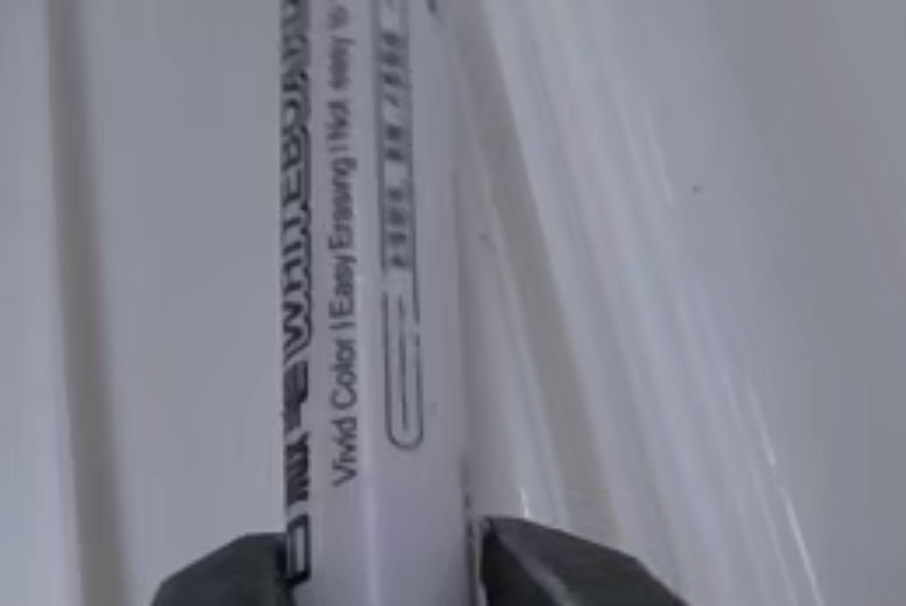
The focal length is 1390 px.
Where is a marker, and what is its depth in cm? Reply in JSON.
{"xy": [369, 222], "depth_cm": 10.2}
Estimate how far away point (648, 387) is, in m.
0.126
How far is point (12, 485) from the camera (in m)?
0.132
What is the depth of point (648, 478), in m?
0.122
